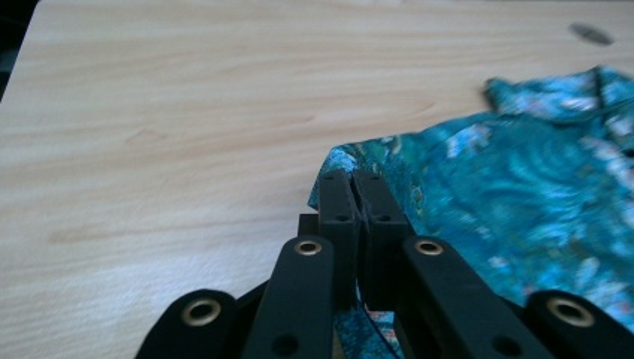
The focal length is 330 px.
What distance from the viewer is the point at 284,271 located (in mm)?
65

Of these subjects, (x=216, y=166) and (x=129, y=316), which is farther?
(x=216, y=166)

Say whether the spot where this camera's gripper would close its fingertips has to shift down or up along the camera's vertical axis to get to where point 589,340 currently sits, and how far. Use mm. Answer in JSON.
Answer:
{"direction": "down", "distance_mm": 18}

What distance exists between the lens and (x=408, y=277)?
7.0 cm

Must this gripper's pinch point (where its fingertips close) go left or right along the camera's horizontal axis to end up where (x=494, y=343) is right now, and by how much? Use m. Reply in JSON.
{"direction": "right", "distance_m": 0.017}

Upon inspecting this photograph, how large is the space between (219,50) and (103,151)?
4.71 inches

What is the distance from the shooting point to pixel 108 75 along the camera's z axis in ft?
0.71

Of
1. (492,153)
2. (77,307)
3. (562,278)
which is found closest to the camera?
(77,307)

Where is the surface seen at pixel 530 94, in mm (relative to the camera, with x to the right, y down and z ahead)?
(168, -67, 254)

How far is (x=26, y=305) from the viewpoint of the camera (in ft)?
0.42

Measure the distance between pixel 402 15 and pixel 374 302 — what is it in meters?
0.33

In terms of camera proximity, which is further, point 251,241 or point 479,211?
point 479,211

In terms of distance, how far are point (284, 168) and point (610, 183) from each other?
220mm

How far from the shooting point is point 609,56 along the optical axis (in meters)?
0.35

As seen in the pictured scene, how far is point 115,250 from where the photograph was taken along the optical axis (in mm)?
146

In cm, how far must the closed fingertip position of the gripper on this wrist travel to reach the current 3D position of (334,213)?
2.9

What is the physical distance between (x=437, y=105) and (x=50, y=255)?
9.94 inches

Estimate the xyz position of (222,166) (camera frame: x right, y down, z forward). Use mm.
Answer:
(-54, -8, 184)

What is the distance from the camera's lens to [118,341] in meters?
0.12

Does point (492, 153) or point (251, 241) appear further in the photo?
point (492, 153)

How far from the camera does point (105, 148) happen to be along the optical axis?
0.18 metres

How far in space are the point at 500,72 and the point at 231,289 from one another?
0.966ft

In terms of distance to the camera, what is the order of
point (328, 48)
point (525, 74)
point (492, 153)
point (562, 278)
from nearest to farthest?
point (562, 278) < point (492, 153) < point (328, 48) < point (525, 74)

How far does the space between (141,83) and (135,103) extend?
0.82 inches

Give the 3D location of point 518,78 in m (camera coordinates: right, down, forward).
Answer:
(0.182, -0.092, 0.292)

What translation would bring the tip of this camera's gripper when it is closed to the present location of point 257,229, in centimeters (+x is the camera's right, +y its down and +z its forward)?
(-3.9, 1.7, 5.0)

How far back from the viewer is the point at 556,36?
36.2 cm
